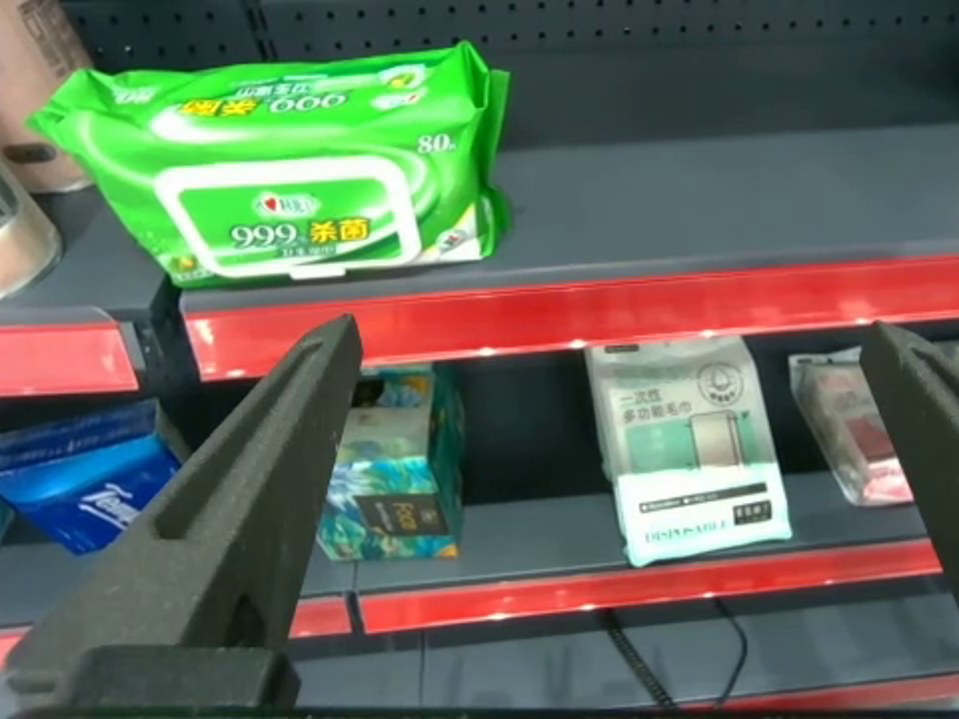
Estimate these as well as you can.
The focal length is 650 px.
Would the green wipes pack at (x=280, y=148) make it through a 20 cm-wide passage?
Yes
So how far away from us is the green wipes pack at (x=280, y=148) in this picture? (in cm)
It's about 30.0 cm away.
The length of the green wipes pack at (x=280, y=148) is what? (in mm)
Estimated 191 mm.
